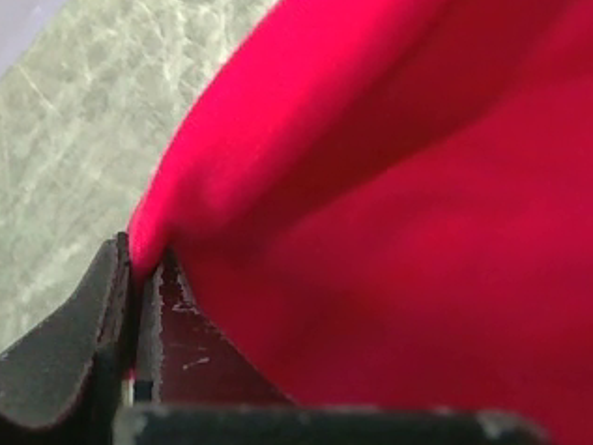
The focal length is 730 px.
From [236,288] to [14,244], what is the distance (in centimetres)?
16.4

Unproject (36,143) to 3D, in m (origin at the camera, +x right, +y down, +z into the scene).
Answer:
(-0.108, -0.033, 0.293)

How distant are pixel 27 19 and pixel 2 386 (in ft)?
0.88

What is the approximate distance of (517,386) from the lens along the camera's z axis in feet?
0.56

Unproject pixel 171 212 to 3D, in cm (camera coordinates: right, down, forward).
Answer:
(-2.4, -0.2, 14.0)

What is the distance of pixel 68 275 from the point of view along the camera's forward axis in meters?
0.27

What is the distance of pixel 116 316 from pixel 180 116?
161 millimetres

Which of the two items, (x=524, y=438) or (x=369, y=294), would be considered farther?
(x=369, y=294)

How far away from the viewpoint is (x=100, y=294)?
11.2cm

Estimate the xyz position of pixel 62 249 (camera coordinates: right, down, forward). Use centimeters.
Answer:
(-9.0, 1.1, 27.4)

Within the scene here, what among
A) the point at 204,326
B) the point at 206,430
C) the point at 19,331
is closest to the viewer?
the point at 206,430

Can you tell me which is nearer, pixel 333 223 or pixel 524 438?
pixel 524 438

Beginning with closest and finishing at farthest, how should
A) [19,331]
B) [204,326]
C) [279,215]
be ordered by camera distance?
[204,326] → [279,215] → [19,331]

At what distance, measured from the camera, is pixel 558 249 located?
0.17 meters

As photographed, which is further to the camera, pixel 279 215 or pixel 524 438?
pixel 279 215

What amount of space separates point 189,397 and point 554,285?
0.11m

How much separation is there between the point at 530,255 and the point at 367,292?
1.40 inches

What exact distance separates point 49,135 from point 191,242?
6.61 inches

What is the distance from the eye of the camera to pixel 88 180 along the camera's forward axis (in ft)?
0.90

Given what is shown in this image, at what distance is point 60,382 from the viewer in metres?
0.08

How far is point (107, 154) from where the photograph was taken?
0.27 metres

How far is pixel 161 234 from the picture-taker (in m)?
0.14

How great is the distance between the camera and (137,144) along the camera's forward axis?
263 millimetres
